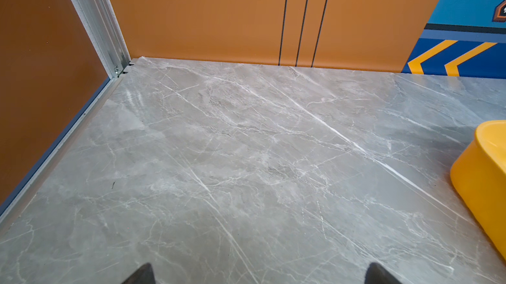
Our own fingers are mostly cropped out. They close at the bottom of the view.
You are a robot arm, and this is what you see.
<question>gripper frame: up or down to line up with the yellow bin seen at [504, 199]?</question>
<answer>Down.</answer>
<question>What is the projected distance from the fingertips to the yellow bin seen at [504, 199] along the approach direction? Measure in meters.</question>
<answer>0.100 m.</answer>
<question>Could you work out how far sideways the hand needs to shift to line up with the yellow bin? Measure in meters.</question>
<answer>Right by 0.231 m.</answer>
